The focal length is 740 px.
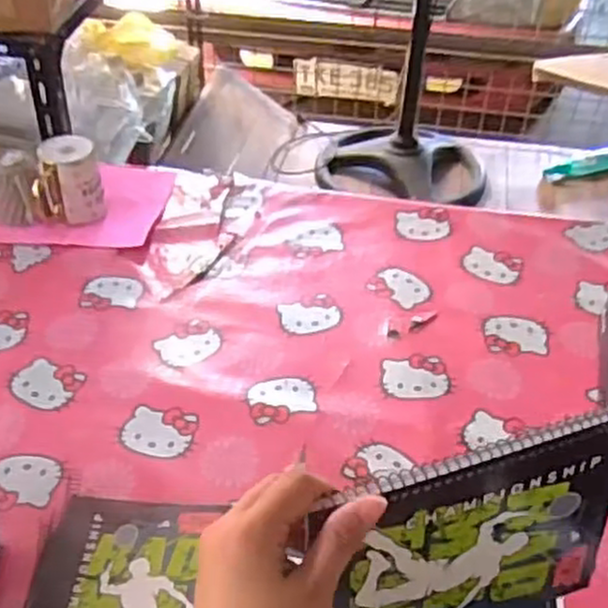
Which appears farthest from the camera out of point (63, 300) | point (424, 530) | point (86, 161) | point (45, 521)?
point (86, 161)

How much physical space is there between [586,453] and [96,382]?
589 mm

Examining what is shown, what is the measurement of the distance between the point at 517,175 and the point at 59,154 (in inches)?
47.20

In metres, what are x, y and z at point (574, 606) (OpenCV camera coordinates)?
(0.242, 0.271, 0.628)

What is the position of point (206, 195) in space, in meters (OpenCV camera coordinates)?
(-0.147, -0.150, 1.163)

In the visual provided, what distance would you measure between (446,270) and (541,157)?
42.14 inches

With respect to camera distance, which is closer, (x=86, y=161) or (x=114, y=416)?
(x=114, y=416)

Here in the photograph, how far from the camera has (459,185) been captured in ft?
6.144

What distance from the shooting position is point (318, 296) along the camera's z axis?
985 mm

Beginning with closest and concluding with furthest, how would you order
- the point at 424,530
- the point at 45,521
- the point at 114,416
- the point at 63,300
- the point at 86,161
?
the point at 424,530 < the point at 45,521 < the point at 114,416 < the point at 63,300 < the point at 86,161

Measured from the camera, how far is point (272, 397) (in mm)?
833

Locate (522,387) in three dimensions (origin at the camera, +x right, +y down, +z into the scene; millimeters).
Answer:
(250, 101, 860)

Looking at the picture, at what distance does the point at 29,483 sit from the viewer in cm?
72.4

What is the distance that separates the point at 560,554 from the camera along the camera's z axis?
450 millimetres

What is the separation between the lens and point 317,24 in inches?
79.28

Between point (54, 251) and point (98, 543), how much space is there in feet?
1.790

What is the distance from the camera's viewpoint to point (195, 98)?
1.915 meters

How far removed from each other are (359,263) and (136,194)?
0.364m

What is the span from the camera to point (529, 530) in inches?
16.77

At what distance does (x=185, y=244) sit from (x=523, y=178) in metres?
1.099

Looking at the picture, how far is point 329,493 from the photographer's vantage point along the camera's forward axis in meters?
0.356

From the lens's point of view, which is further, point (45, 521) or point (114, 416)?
point (114, 416)
